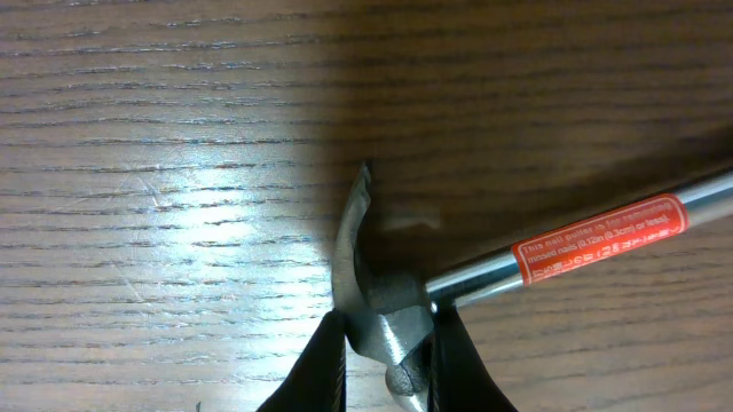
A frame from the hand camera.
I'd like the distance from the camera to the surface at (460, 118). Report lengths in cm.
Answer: about 7.9 cm
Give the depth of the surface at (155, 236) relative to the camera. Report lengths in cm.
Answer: about 9.1 cm
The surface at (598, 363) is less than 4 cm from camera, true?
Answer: no
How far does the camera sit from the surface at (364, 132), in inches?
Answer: about 3.2 in
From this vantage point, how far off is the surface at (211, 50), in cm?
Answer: about 7.3 cm
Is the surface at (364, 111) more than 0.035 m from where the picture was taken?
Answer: yes
